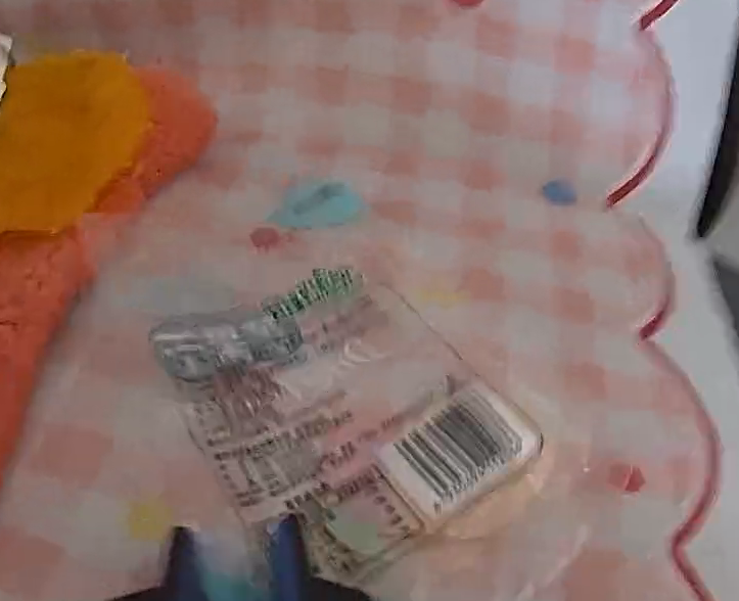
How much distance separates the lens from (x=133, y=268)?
0.551ft

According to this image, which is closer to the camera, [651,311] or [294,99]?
[651,311]

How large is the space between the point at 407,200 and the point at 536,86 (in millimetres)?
70

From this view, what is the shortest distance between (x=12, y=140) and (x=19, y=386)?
0.280ft

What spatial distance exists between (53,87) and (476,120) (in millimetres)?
150

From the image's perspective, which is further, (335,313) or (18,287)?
(335,313)

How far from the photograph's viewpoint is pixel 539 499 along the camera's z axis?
0.453 feet

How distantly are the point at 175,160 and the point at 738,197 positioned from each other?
23.9 centimetres

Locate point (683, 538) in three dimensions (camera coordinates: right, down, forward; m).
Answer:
(0.081, 0.054, 0.135)

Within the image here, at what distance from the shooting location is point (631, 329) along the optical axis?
0.607 feet

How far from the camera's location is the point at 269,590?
11.0 cm

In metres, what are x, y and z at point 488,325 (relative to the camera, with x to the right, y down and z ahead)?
(0.034, 0.006, 0.176)

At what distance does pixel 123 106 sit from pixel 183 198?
38mm

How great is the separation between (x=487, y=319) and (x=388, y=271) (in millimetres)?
32

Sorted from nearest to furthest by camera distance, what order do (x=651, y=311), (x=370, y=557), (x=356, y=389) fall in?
1. (x=370, y=557)
2. (x=356, y=389)
3. (x=651, y=311)

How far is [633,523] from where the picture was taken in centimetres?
13.6

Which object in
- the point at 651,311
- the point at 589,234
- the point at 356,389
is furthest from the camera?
the point at 589,234

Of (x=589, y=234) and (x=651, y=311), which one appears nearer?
(x=651, y=311)

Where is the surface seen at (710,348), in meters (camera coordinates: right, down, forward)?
(0.113, 0.011, 0.185)

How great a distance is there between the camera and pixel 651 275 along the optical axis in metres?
0.207

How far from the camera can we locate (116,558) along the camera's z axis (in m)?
0.110

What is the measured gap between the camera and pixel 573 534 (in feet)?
0.434

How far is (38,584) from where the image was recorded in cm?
10.1
